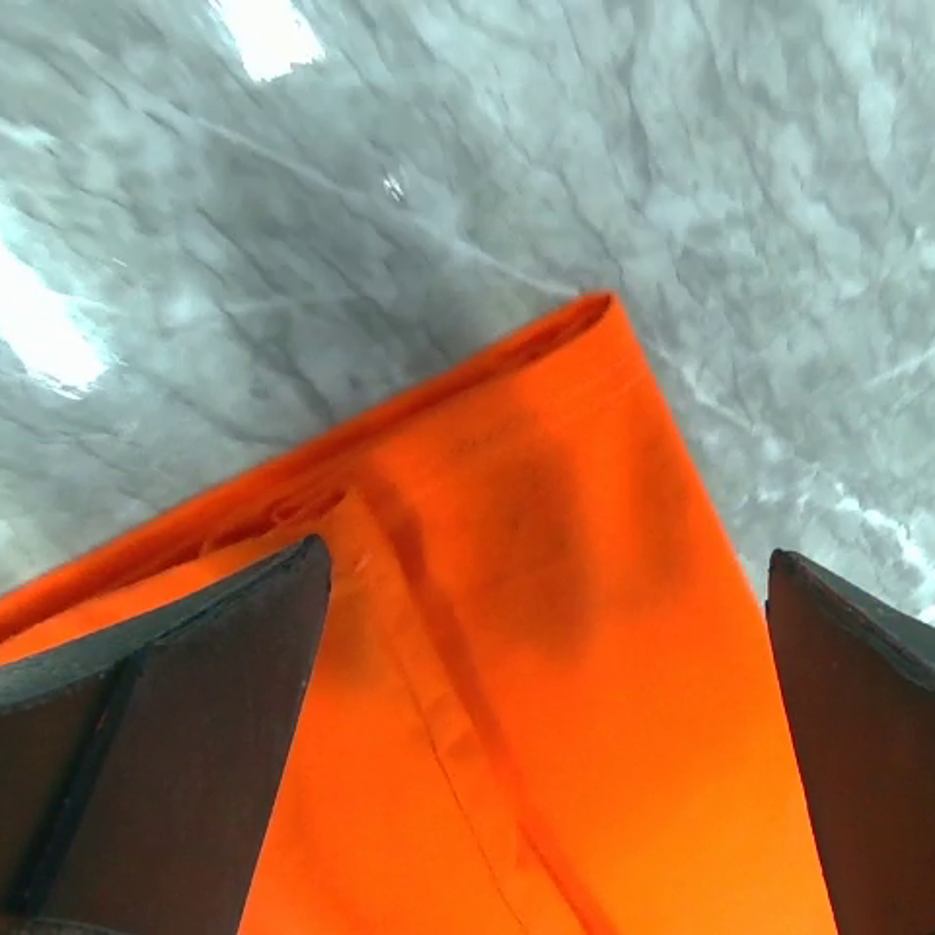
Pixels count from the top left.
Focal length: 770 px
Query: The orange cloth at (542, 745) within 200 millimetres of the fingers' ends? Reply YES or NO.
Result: YES
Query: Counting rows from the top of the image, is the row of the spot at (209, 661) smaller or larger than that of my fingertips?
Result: larger
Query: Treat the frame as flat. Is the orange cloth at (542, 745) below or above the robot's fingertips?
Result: below
